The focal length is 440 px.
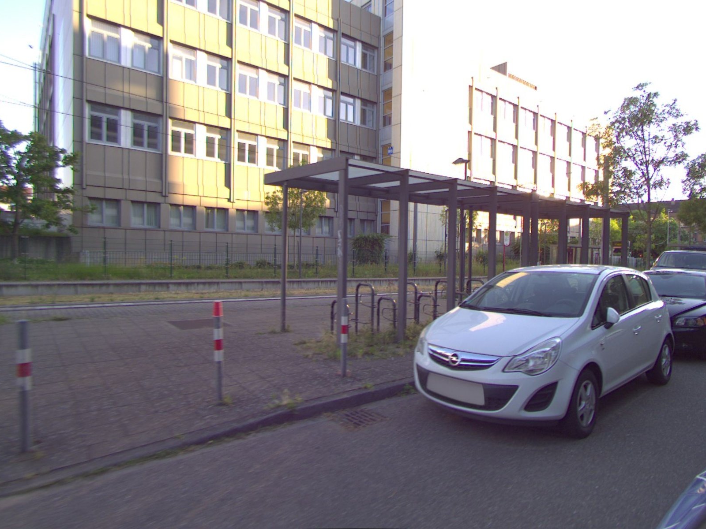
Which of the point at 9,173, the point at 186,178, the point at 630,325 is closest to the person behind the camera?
the point at 630,325

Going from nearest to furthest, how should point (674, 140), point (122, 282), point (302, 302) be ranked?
point (302, 302) < point (674, 140) < point (122, 282)

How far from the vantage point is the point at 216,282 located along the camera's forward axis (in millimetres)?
18263

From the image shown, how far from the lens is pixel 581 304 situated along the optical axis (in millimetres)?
4293

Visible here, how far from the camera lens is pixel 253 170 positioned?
1223 inches

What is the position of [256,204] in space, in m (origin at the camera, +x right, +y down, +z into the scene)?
(-6.88, -4.11, 31.20)

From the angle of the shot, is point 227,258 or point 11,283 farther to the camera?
point 227,258

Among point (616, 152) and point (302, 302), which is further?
point (616, 152)

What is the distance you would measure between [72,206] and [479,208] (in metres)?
21.6

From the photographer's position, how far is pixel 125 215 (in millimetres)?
26186

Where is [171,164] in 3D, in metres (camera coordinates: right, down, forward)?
(-11.45, -6.06, 27.70)

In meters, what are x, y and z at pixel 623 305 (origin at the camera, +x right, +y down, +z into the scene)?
(2.99, 0.44, 4.80)

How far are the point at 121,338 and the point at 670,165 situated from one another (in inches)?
594

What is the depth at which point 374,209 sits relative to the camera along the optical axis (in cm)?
3792

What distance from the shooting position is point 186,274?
20.3m

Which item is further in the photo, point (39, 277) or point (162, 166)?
point (162, 166)

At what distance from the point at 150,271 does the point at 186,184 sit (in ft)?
30.2

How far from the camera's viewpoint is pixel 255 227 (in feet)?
103

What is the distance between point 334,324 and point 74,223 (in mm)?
22754

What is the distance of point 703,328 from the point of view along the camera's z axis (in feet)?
21.6

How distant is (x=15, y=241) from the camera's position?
21.4 m

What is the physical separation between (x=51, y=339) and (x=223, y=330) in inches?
91.9

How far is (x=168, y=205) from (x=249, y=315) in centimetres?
2156
